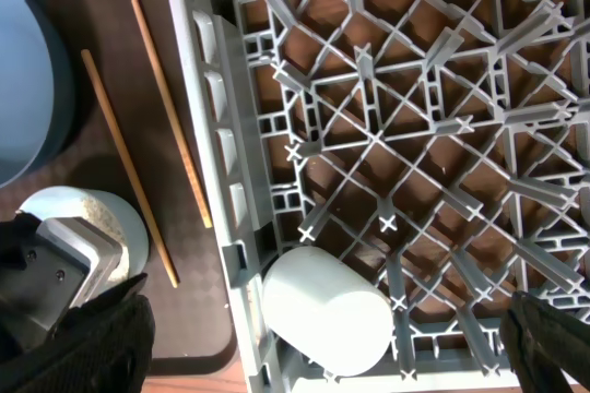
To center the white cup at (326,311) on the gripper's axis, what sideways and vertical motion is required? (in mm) Right: 2 mm, down: 82 mm.
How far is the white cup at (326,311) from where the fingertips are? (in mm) 125 mm.
